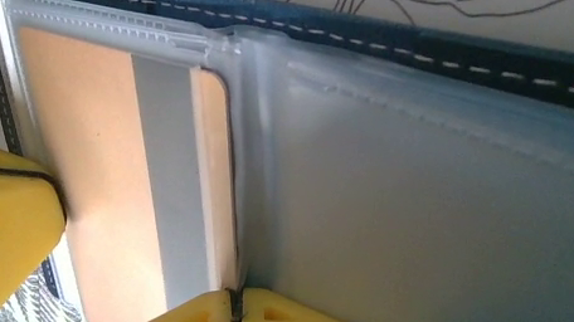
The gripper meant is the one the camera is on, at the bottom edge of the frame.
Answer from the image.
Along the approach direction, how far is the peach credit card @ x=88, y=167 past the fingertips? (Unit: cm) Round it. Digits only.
2
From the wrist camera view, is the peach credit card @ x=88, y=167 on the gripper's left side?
Yes.
